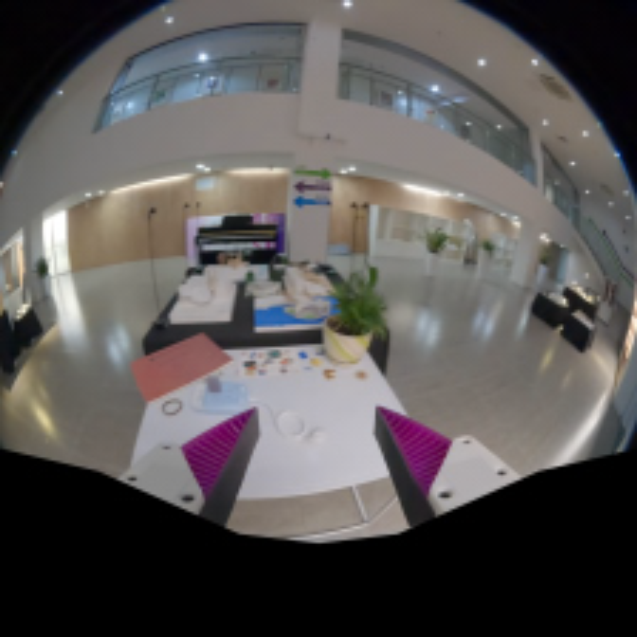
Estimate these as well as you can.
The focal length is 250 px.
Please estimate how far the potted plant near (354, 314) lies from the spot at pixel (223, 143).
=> I'd say 3.56 meters.
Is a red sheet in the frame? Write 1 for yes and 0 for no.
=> 1
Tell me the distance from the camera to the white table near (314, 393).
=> 0.78 meters, roughly.
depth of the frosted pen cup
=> The camera can't see the frosted pen cup from here.
